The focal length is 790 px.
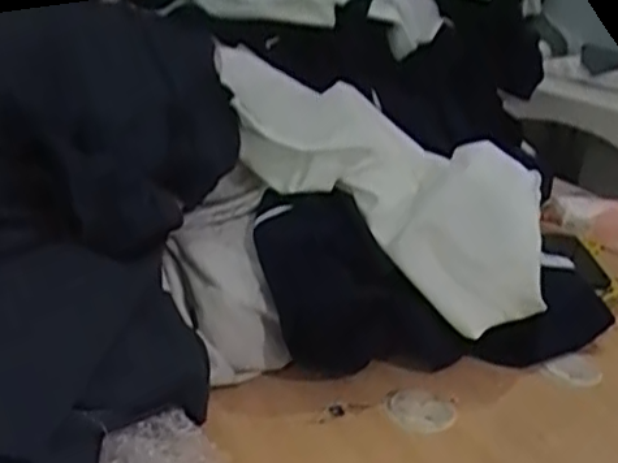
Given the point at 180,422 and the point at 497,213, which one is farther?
the point at 497,213

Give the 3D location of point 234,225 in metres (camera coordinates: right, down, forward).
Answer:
(-0.076, -0.006, 0.811)

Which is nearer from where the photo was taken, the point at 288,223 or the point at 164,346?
the point at 164,346

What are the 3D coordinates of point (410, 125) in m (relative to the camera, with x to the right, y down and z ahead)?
(0.144, -0.150, 1.109)

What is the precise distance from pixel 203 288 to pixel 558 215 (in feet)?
2.053

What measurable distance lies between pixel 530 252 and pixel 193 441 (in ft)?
1.201

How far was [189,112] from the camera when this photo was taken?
825 millimetres

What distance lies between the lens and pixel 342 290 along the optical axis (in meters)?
0.782

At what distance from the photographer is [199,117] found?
817mm

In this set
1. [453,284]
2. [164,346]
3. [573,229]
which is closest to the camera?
[164,346]

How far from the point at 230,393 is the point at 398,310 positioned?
0.618 ft

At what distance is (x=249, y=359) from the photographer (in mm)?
757

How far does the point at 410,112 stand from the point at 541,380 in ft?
1.432

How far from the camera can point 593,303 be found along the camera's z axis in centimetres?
84.8

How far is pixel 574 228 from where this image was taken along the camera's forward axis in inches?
44.79

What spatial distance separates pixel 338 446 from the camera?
2.216 feet

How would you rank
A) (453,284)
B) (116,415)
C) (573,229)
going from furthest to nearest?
(573,229) > (453,284) > (116,415)

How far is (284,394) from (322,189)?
0.726ft

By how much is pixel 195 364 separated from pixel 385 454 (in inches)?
7.09

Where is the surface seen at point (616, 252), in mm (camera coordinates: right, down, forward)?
(424, 30, 1076)

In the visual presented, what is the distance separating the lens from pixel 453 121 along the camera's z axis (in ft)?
3.815

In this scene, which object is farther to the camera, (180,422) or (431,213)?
(431,213)

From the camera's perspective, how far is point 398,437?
0.697 metres
